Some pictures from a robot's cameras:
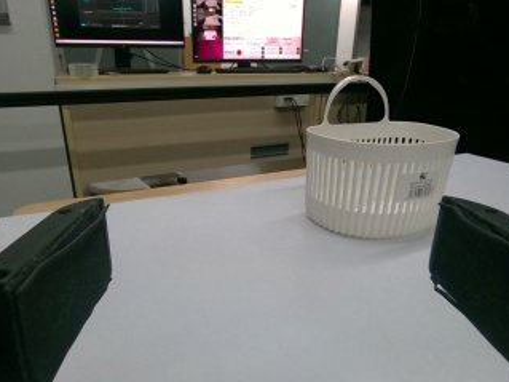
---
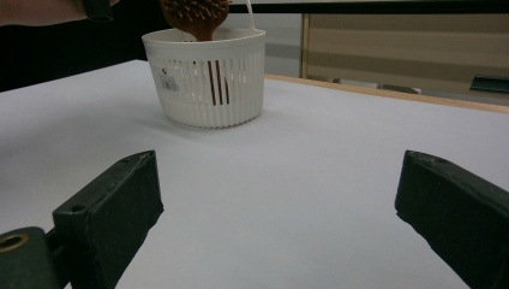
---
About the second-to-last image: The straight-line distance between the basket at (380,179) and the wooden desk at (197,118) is 1.26 m.
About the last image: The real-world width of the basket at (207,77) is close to 0.14 m.
